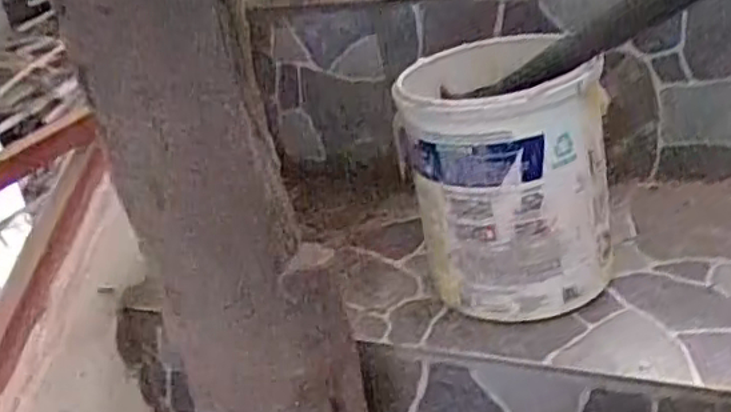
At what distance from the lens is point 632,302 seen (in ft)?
2.10

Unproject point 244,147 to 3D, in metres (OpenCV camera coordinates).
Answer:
(-0.089, -0.043, 0.548)

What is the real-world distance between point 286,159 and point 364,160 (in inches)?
4.19

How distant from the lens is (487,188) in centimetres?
58.6

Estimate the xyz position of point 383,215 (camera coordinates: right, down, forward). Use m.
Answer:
(0.021, 0.011, 0.854)

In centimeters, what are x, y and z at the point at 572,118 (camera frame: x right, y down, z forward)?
(15.7, -6.7, 56.4)

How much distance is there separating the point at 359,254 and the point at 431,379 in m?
0.17

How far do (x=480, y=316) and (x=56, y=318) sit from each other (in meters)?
0.40

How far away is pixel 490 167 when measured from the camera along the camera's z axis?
575 mm

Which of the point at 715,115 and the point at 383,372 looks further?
the point at 715,115

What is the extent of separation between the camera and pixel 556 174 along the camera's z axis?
1.893 feet

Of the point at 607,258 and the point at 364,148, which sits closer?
the point at 607,258

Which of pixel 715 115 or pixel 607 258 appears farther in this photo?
pixel 715 115

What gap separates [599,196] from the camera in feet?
2.03

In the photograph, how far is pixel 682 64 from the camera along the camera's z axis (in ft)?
2.47

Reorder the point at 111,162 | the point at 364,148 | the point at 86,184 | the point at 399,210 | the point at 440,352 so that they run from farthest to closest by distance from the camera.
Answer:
the point at 364,148 → the point at 399,210 → the point at 86,184 → the point at 440,352 → the point at 111,162

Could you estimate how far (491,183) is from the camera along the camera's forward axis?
0.58 meters

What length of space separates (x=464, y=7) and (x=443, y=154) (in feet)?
1.16

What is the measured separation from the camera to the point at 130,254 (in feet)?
2.48

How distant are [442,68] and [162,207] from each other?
274 millimetres

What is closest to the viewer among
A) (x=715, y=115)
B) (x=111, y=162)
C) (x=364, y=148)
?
(x=111, y=162)

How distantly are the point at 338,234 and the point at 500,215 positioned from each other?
263mm

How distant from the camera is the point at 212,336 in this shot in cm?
60.7
